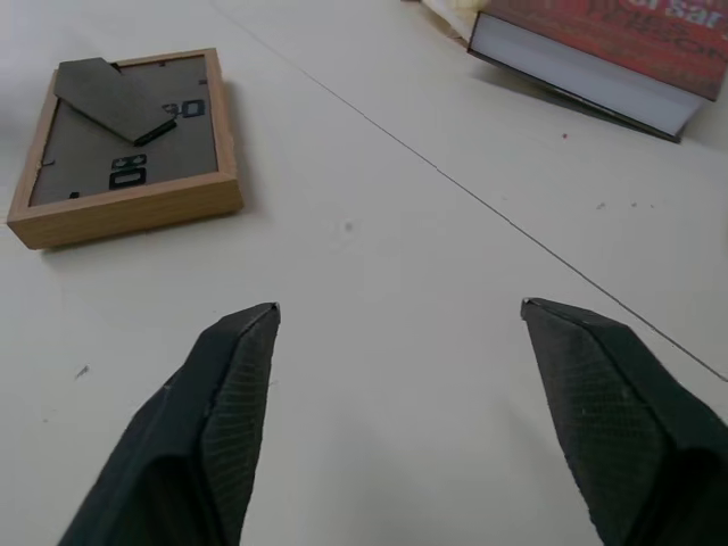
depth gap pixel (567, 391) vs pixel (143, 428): 2.2 centimeters
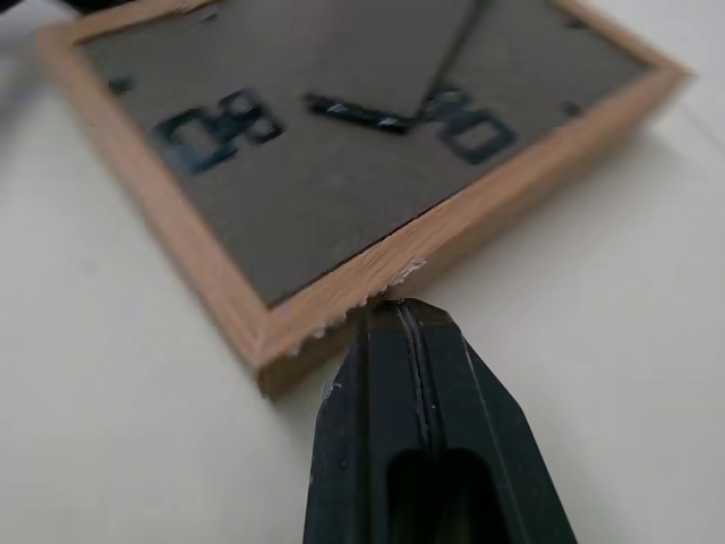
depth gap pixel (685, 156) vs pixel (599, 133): 3.8 centimeters
